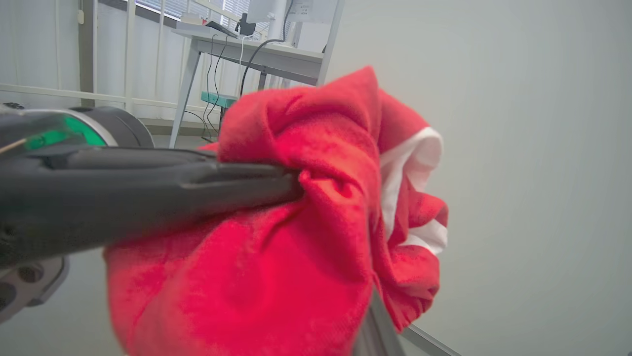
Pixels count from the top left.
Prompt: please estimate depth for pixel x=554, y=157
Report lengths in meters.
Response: 0.489

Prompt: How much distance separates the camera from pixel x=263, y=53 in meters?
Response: 0.909

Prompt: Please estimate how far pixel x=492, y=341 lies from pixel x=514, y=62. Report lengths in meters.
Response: 0.677

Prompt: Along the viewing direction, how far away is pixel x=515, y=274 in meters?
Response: 0.555

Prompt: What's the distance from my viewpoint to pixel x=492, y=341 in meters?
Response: 0.600

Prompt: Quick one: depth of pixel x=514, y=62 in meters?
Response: 0.501

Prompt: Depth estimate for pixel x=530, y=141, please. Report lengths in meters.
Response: 0.507

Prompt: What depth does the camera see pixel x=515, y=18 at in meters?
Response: 0.488

